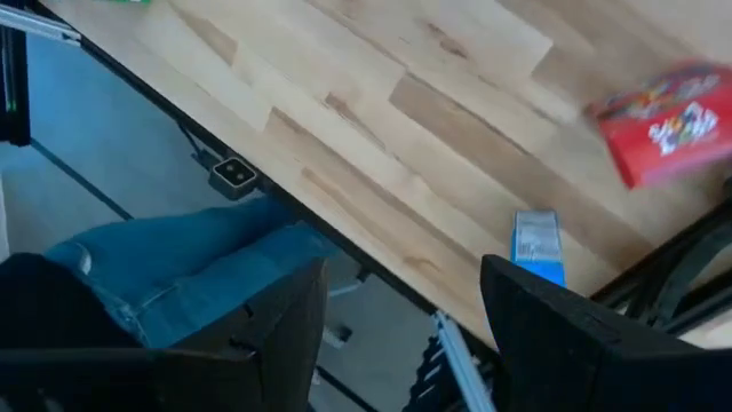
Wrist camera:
**Teleop check — nudging the hand 30cm forward, would it still be short of the red box at (665, 121)? (yes/no)**
no

**in the cam frame, jaws up or down toward the red box at (665, 121)**
up

**What is the current distance between the fingertips and the blue box at (534, 239)? Round it.**
about 26cm

**What side-to-side motion aligns the claw with the red box at (665, 121)? Round it.**
right by 16cm

